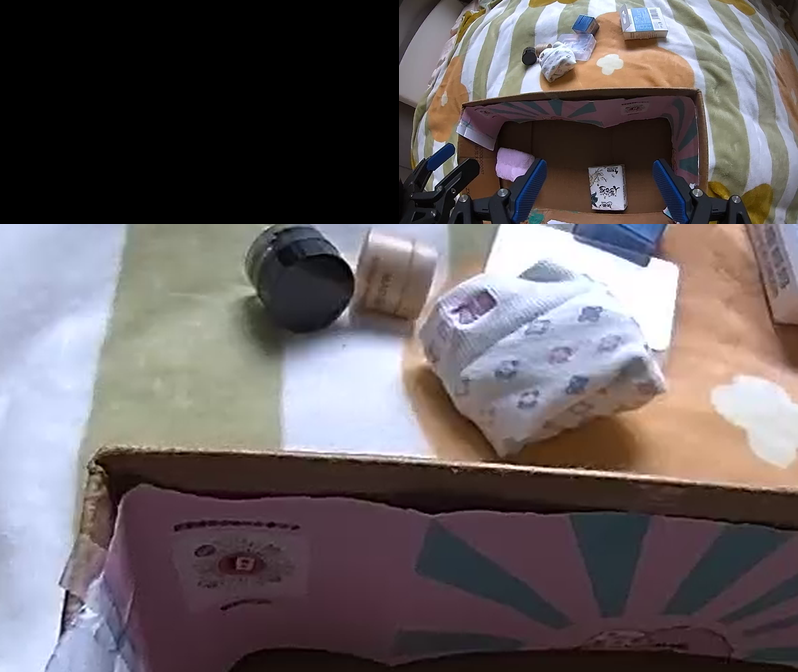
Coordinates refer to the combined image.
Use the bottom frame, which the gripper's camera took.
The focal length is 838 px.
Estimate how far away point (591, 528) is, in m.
0.18
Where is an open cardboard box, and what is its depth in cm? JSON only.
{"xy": [598, 519], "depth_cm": 17.4}
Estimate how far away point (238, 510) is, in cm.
16.4
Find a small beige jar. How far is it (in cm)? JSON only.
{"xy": [395, 271], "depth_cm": 31.1}
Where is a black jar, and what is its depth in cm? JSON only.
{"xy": [302, 276], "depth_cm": 29.8}
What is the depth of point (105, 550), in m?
0.14
